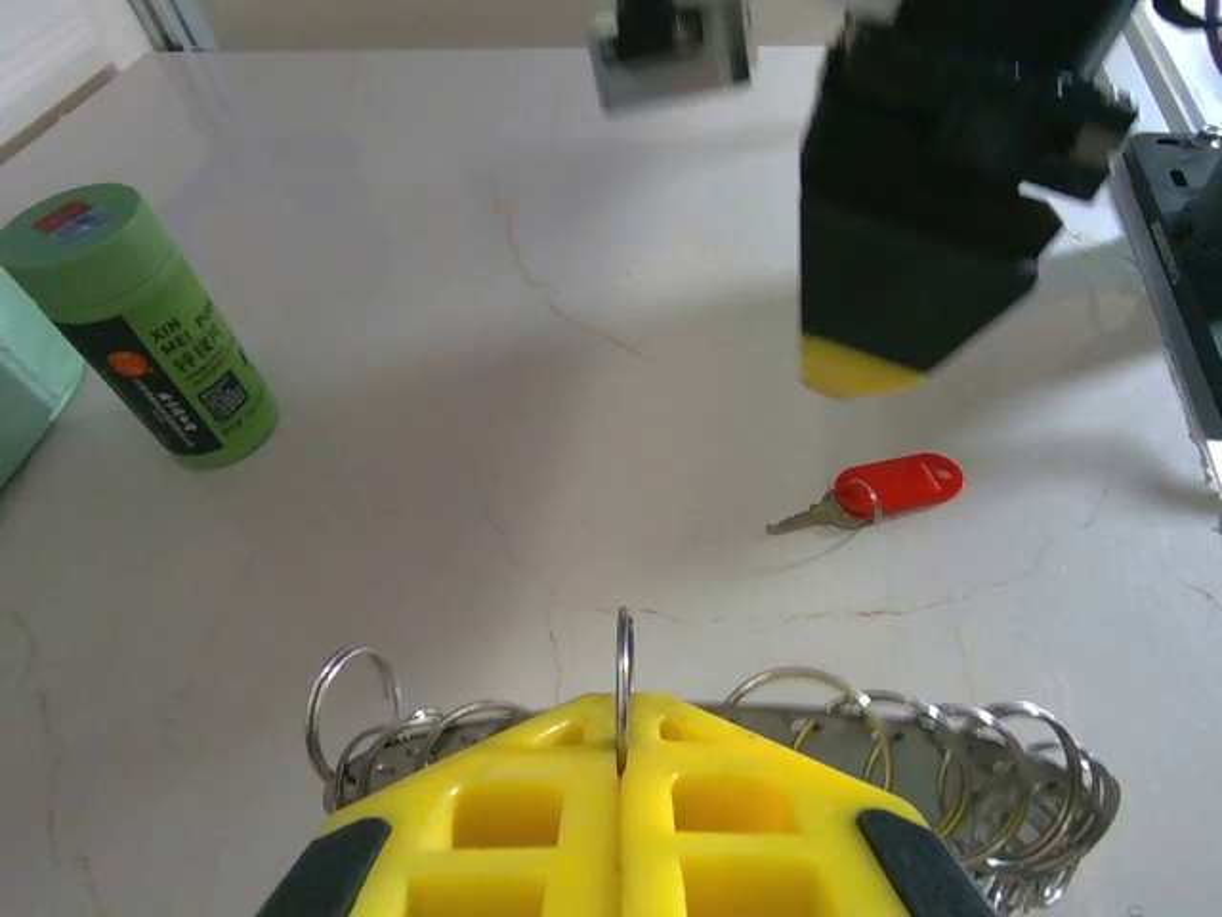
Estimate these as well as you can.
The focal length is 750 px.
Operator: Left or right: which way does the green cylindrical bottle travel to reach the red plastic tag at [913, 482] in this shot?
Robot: right
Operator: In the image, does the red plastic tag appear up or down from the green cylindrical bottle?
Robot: down
